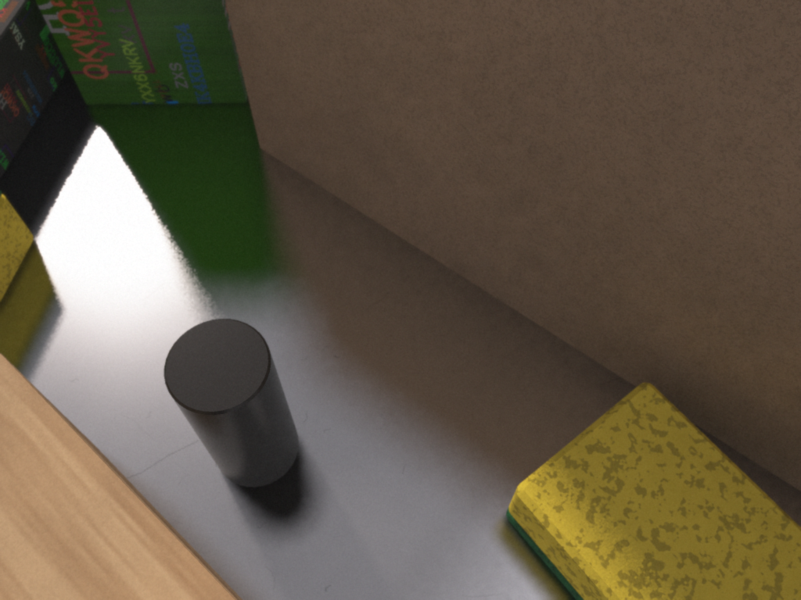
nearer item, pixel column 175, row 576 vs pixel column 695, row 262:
Pixel column 175, row 576.
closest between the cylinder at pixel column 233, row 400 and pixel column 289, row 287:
The cylinder at pixel column 233, row 400.
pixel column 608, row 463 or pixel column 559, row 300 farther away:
Pixel column 559, row 300.
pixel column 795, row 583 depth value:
21.2cm.
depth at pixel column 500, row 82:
20.8cm.
